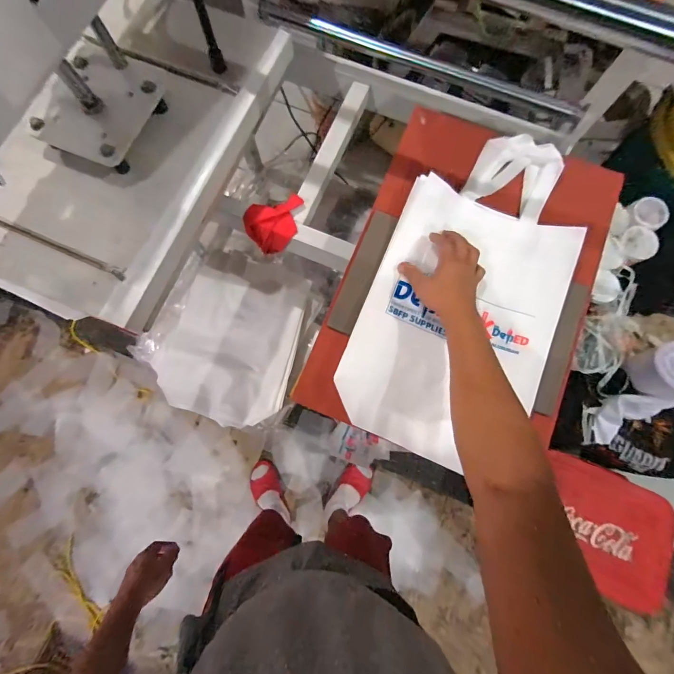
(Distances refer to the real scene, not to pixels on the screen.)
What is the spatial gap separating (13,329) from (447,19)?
76.58 inches

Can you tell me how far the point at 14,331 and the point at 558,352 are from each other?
1.979 metres

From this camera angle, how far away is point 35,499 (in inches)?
53.62

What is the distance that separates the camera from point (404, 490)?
1.374 m

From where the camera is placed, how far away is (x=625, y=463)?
95.5 centimetres

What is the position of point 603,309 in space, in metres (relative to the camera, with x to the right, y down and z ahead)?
(0.719, -0.075, 0.897)

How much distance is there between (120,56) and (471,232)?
2.149 ft

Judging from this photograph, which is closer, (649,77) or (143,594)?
(143,594)

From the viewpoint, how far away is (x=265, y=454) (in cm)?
141.0

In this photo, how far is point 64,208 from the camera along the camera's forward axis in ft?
1.795

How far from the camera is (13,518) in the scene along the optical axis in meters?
1.360

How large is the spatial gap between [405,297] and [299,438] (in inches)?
40.37

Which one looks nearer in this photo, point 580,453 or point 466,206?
point 466,206

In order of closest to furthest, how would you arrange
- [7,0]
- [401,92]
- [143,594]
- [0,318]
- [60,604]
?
[7,0] < [143,594] < [401,92] < [60,604] < [0,318]

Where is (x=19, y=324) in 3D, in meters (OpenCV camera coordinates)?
(-1.359, -0.052, 1.428)

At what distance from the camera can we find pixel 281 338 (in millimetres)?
869

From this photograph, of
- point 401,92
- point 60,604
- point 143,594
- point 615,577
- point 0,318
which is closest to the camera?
point 143,594

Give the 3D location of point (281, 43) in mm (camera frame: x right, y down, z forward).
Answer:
(-104, -545, 619)

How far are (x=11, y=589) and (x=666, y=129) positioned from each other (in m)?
2.834

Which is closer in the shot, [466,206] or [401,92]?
[466,206]

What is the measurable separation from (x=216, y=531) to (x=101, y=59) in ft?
4.836

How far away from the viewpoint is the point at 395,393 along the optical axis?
1.747 ft

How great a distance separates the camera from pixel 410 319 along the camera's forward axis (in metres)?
0.550
